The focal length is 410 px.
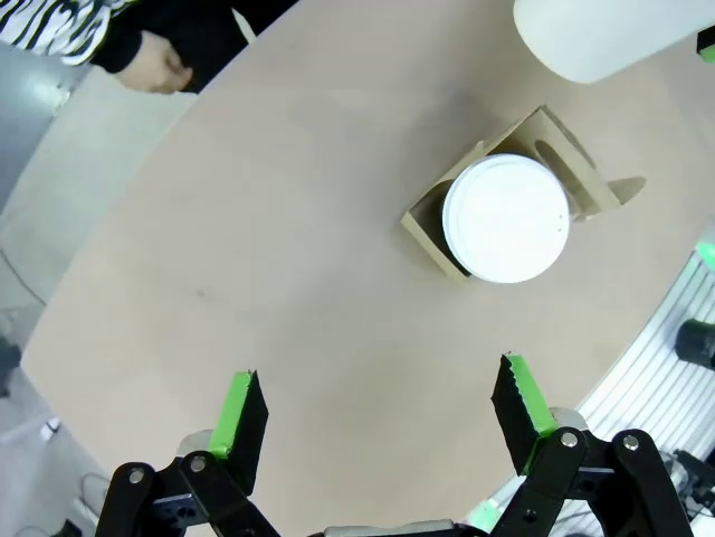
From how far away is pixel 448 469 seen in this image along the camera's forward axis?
450 millimetres

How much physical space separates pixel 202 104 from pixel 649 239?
58.9cm

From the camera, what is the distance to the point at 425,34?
427mm

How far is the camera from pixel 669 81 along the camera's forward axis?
16.41 inches

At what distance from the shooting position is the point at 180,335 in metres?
0.45

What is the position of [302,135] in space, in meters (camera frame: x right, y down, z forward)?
(-0.062, -0.156, 0.438)

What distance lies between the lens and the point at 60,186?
1352 millimetres

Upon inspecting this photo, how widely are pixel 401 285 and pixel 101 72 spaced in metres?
1.69

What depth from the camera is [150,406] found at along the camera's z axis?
17.92 inches

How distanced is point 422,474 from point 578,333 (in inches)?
10.03

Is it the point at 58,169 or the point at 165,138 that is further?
the point at 58,169

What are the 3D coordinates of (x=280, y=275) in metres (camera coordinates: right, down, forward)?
(-0.085, 0.001, 0.445)

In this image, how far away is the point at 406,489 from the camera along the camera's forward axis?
17.79 inches

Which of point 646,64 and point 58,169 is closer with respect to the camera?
point 646,64

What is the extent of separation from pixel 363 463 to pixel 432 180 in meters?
0.34

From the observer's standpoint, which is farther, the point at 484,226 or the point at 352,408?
the point at 352,408

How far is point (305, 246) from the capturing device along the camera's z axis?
17.43 inches
